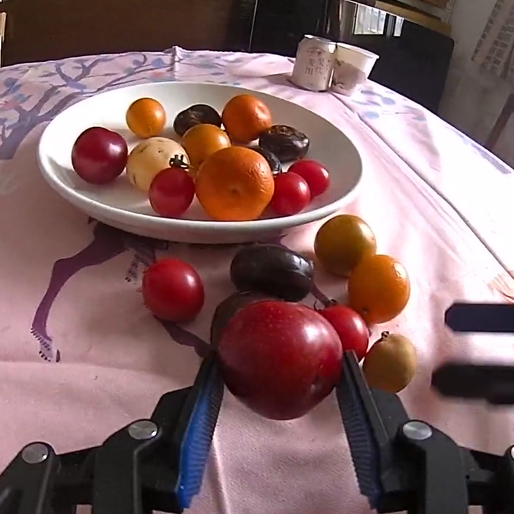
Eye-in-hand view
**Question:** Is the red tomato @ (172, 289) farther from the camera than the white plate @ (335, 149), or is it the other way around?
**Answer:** the white plate

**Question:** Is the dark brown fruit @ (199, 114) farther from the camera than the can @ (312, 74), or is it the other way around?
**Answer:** the can

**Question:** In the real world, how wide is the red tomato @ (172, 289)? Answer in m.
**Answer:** about 0.029 m

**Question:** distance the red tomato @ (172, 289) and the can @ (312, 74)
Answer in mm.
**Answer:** about 509 mm

